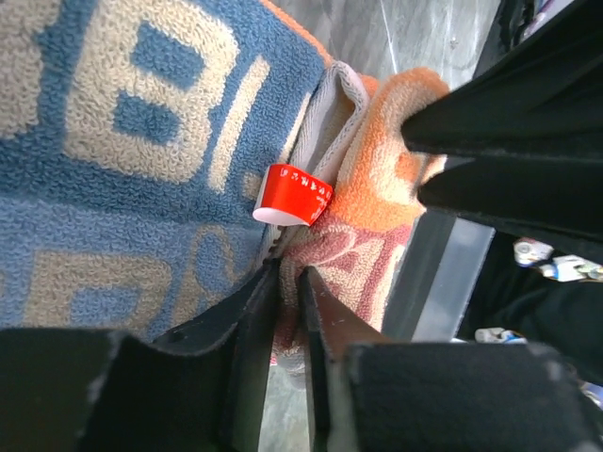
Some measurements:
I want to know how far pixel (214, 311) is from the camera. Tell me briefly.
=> Roughly 0.096 m.
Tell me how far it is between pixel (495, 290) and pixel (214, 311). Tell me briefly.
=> 1.047 m
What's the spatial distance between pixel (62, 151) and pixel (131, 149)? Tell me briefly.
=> Straight line: 0.015 m.
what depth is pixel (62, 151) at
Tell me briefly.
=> About 0.079 m from the camera.
